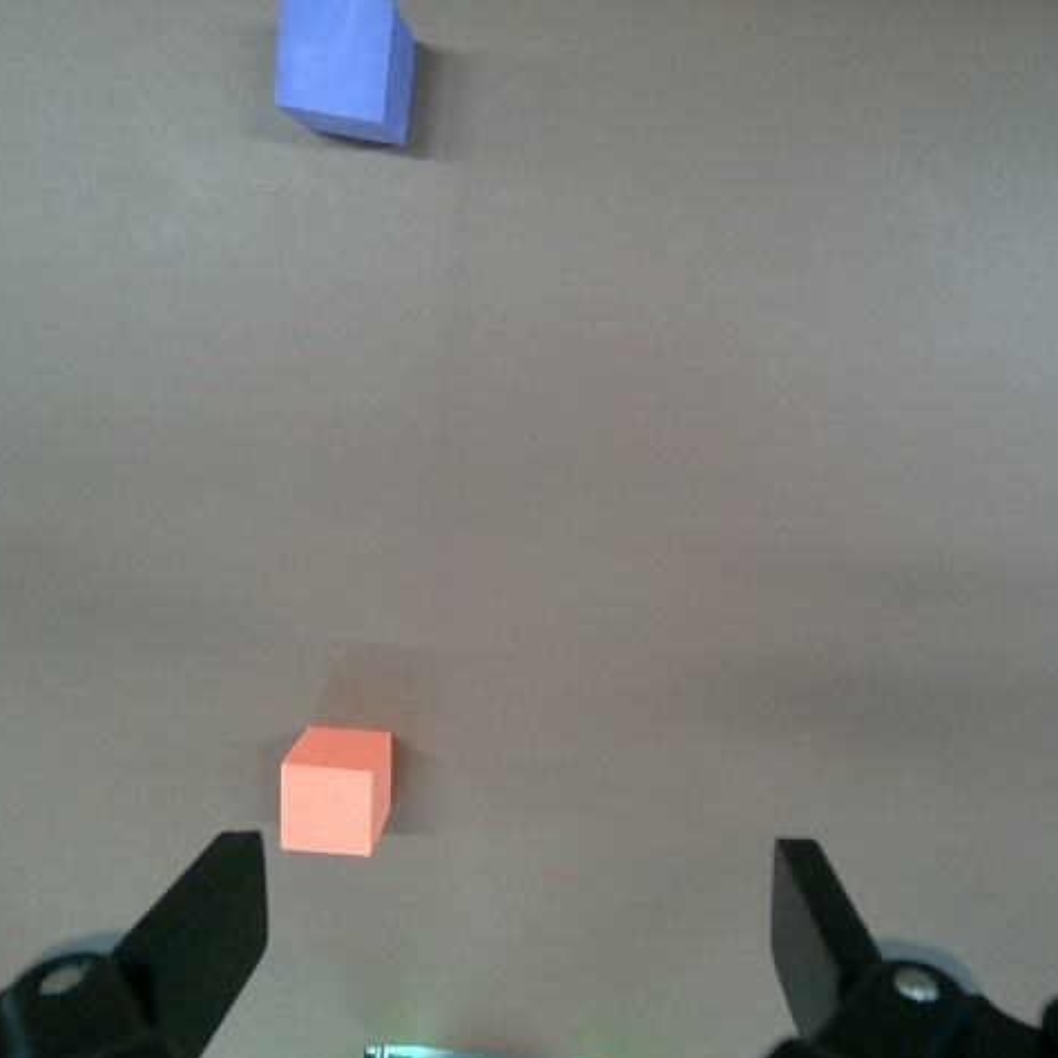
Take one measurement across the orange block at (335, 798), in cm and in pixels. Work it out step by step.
True span ≈ 8.4 cm
Endpoints: (333, 853), (338, 728)
Span in pixels = sqrt((338 - 333)^2 + (853 - 728)^2) = 125 px
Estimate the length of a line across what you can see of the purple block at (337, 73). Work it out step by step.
True span ≈ 7.8 cm
Endpoints: (275, 73), (414, 73)
Span in pixels = 414 - 275 = 139 px
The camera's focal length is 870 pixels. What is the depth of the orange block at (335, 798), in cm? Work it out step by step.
Depth = focal length * true span / span in pixels = 870 * 8.4 / 125 = 58.5 cm
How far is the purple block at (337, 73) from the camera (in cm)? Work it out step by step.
Depth = focal length * true span / span in pixels = 870 * 7.8 / 139 = 48.8 cm
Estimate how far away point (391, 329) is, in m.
0.551
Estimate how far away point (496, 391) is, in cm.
56.0
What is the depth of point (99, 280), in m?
0.543
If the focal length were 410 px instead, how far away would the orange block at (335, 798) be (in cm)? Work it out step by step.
Depth = focal length * true span / span in pixels = 410 * 8.4 / 125 = 27.6 cm
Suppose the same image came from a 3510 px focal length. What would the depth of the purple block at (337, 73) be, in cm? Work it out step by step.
Depth = focal length * true span / span in pixels = 3510 * 7.8 / 139 = 197.0 cm
